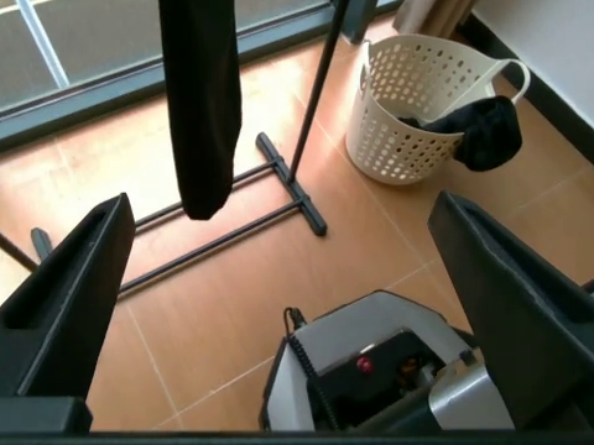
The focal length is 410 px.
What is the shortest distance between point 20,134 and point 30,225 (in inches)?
12.34

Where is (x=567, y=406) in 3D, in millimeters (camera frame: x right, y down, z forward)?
(85, 58, 136)

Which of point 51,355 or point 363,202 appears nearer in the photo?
point 51,355

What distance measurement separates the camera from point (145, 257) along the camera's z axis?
3.804 feet

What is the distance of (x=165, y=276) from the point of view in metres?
1.16

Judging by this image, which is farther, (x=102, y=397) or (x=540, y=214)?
(x=540, y=214)

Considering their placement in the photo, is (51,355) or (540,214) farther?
(540,214)

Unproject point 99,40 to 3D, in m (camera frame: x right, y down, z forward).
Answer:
(-0.604, -0.560, 1.174)

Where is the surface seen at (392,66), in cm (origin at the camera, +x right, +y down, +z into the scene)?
(29.5, -49.0, 129.7)

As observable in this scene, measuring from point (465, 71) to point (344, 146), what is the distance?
436 millimetres

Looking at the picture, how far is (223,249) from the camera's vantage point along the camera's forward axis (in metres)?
1.22

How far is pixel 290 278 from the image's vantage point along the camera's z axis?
1.24 meters

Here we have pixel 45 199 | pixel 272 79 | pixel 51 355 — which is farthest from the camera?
pixel 272 79

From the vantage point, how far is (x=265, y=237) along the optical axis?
4.149ft

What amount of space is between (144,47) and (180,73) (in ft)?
3.27

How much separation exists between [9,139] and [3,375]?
54.69 inches

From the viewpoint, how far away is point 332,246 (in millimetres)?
1304

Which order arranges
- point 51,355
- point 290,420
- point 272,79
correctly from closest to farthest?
point 51,355 → point 290,420 → point 272,79

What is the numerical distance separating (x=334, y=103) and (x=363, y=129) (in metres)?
0.32

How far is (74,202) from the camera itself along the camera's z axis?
45.86 inches

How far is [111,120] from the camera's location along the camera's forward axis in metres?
1.29

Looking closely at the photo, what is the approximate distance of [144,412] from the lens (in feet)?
3.33

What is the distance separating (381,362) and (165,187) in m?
0.81
